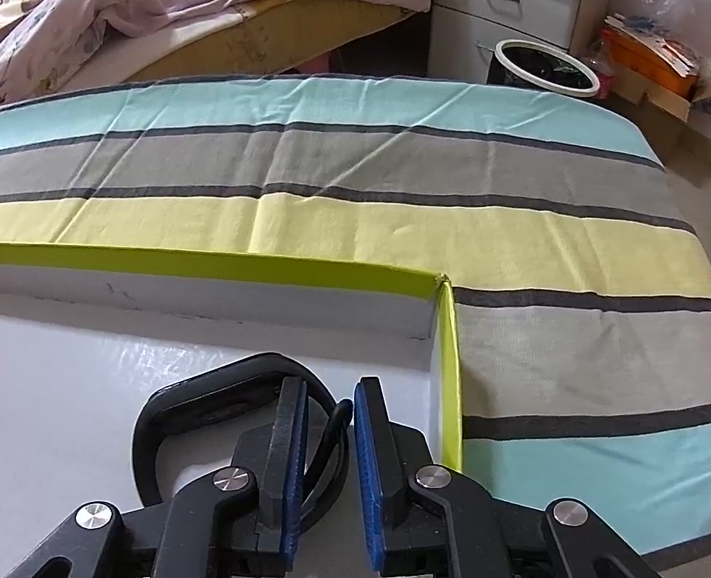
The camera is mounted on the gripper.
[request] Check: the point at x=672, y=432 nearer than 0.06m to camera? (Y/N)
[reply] N
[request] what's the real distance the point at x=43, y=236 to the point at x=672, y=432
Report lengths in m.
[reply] 0.291
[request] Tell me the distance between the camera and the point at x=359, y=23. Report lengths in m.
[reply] 0.903
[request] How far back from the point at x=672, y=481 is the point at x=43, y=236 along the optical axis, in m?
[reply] 0.068
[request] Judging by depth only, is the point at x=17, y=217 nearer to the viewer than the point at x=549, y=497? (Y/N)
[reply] N
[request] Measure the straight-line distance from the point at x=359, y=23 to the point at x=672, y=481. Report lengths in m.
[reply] 1.044
